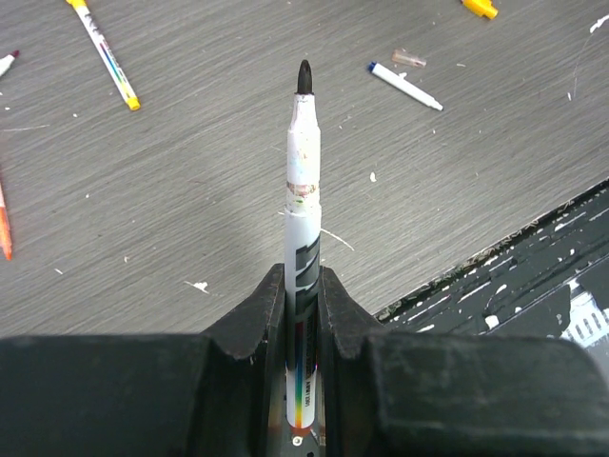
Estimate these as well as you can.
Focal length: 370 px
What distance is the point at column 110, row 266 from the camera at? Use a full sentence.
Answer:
The point at column 110, row 266 appears at a camera distance of 32.5 cm.
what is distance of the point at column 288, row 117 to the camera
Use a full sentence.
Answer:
The point at column 288, row 117 is at a depth of 35.2 cm.
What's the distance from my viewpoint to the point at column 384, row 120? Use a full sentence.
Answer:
By my estimate, the point at column 384, row 120 is 36.4 cm from the camera.
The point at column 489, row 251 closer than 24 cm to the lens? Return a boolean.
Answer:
False
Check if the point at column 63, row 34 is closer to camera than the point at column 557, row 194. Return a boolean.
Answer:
True
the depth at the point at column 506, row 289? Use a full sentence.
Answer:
The z-distance from the camera to the point at column 506, row 289 is 37.0 cm.
